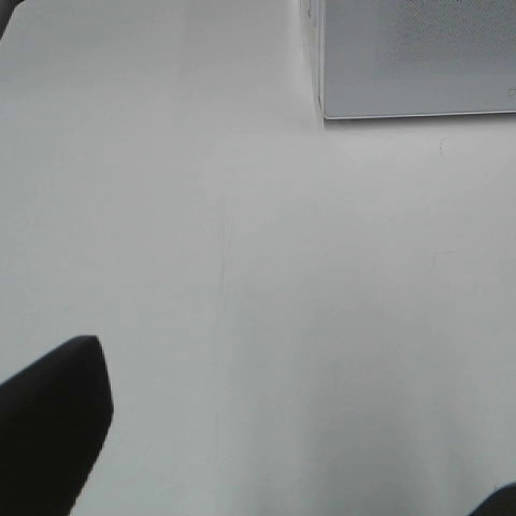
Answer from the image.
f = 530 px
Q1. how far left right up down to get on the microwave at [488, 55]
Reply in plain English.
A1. Needs 14.5 cm right and 5.4 cm up to point at the microwave at [488, 55].

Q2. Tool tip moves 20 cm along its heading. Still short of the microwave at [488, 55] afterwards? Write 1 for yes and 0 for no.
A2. 1

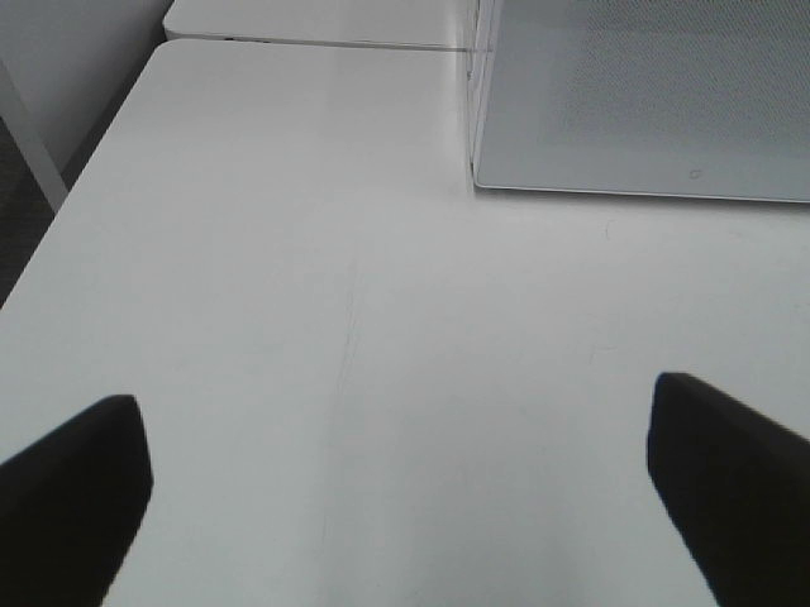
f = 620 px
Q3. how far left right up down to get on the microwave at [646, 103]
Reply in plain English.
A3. Needs 18.2 cm right and 2.8 cm up to point at the microwave at [646, 103].

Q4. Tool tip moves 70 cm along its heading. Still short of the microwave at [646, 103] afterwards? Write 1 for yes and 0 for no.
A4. 0

